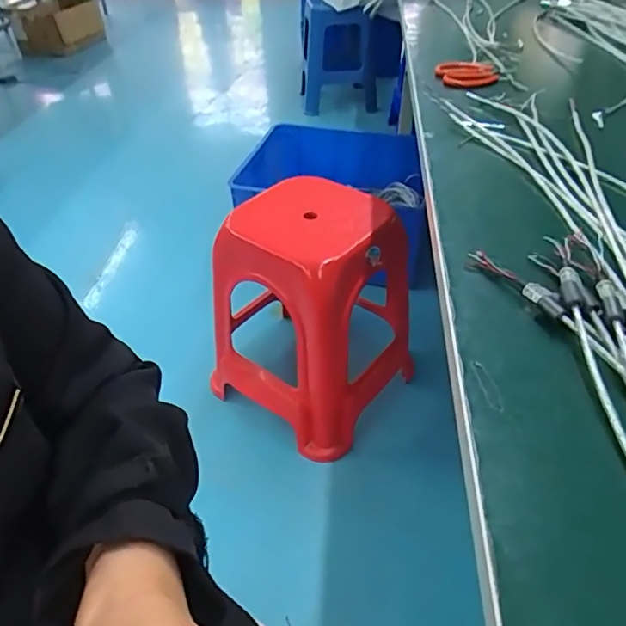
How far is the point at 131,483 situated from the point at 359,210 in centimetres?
90.9

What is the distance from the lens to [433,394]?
134.4 centimetres

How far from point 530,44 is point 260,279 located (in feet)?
2.178

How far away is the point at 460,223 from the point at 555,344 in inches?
9.78

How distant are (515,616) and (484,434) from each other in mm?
97

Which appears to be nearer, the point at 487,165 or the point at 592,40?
the point at 487,165

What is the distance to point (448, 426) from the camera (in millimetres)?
1295

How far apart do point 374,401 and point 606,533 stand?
1115mm

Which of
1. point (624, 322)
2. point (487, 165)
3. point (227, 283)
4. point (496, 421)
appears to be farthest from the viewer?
point (227, 283)

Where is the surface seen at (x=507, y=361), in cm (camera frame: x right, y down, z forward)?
(12.5, 3.1, 34.4)

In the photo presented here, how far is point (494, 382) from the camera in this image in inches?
13.08

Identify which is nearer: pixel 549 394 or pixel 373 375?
pixel 549 394

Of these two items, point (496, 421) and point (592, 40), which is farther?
point (592, 40)

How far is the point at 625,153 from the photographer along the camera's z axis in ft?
2.365

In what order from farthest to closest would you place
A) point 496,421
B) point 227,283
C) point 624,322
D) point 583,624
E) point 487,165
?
1. point 227,283
2. point 487,165
3. point 624,322
4. point 496,421
5. point 583,624

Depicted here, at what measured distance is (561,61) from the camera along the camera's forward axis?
86.1cm

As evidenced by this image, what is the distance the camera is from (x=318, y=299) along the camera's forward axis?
3.389ft

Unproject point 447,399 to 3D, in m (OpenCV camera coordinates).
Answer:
(0.334, 0.215, 1.335)

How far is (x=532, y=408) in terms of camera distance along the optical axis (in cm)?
32.1

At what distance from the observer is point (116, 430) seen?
274 millimetres

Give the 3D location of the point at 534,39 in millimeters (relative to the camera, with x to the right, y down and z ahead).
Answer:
(404, -500, 981)

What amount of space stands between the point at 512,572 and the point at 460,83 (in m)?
0.723

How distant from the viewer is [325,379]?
43.31 inches
